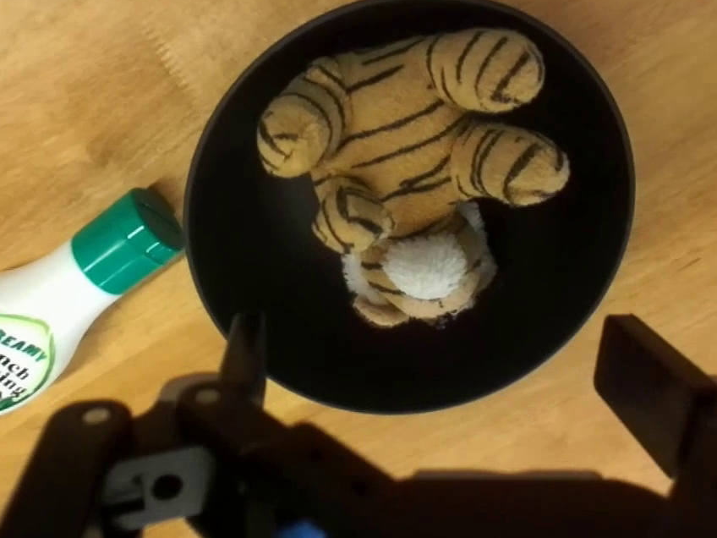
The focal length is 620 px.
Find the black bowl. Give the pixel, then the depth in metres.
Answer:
(243, 258), 0.276 metres

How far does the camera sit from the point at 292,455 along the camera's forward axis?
0.090 meters

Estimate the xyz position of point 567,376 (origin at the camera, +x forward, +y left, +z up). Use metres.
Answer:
(0.354, -0.115, -0.059)

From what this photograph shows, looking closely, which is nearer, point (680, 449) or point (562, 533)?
point (562, 533)

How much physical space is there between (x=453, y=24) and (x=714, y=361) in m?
0.251

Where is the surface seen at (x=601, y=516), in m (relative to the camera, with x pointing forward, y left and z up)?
(0.090, -0.034, -0.035)

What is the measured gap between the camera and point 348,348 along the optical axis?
11.93 inches

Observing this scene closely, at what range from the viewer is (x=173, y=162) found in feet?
0.933

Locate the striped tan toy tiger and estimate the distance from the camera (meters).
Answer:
(400,147), 0.232 meters

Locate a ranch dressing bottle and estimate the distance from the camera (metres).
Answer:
(8, 343), 0.270 metres

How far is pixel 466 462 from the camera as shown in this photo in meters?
0.375

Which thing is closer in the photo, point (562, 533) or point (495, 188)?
point (562, 533)

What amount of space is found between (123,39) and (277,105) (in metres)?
0.098

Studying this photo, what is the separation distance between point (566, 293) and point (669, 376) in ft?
0.426

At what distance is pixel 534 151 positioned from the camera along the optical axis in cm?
21.5

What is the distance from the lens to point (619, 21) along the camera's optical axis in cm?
27.5

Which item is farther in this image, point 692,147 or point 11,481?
point 11,481

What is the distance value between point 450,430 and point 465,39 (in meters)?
0.229

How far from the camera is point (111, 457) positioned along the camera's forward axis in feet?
0.315

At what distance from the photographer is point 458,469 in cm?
38.3
